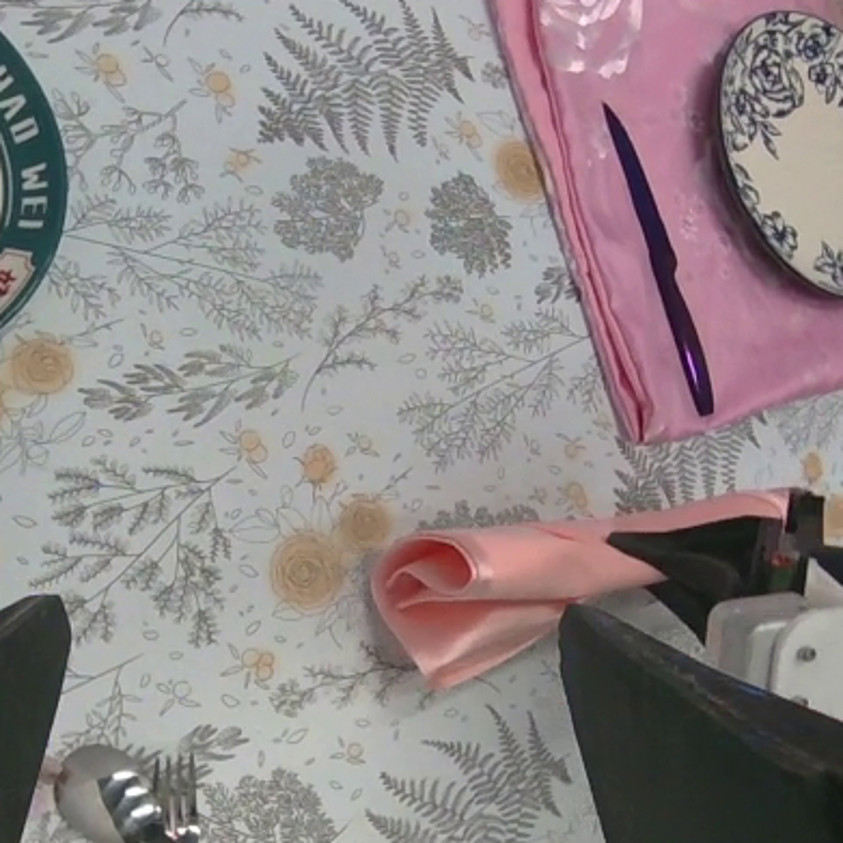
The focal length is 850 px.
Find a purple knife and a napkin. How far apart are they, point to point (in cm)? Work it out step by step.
Purple knife: at (643, 199), depth ≈ 54.9 cm
Napkin: at (639, 52), depth ≈ 56.3 cm
Gap across the image ≈ 10.5 cm
Depth gap = 56.3 − 54.9 = 1.4 cm
Straight-line distance = √(gap across the image² + depth gap²) = √(10.5² + 1.4²) = 10.6 cm
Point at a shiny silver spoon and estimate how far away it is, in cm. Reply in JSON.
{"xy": [106, 800], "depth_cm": 37.6}
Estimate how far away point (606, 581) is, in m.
0.428
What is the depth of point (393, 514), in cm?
45.1
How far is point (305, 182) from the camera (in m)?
0.457
